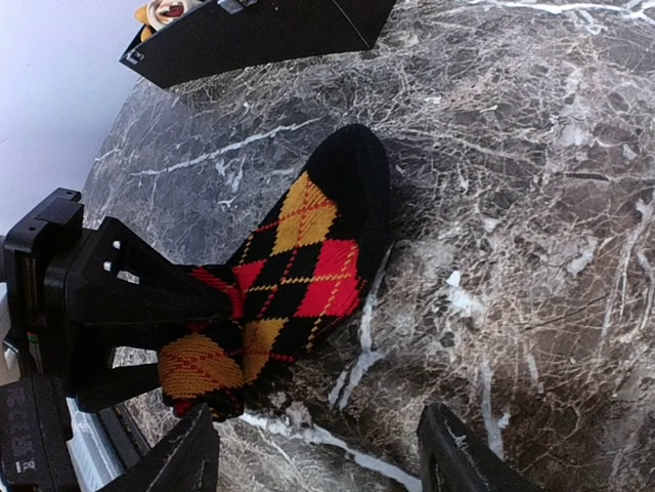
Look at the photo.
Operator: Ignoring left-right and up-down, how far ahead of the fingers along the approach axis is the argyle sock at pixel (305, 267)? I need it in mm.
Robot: About 79 millimetres along the axis.
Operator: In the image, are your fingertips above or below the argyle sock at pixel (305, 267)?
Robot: The fingertips appear below the argyle sock at pixel (305, 267) in the image.
